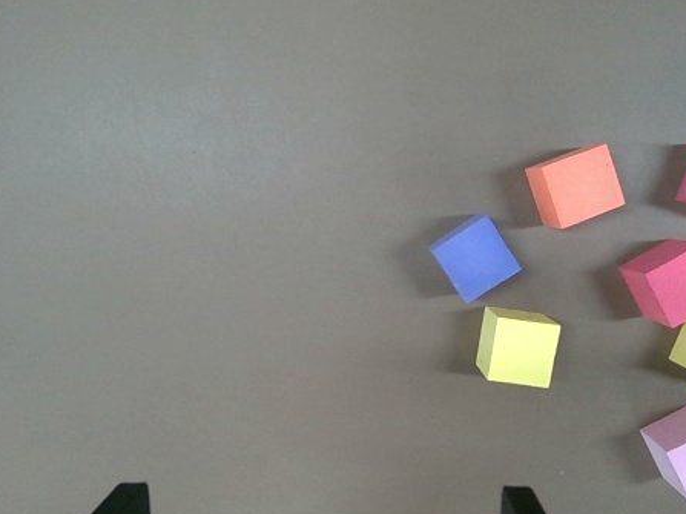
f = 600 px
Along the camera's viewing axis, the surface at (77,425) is 64 centimetres out.
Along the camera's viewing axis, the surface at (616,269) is 60 centimetres out.
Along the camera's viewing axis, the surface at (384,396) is 62 centimetres out.
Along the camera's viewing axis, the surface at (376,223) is 61 centimetres out.
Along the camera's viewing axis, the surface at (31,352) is 64 centimetres out.
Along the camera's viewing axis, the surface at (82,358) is 63 centimetres out.
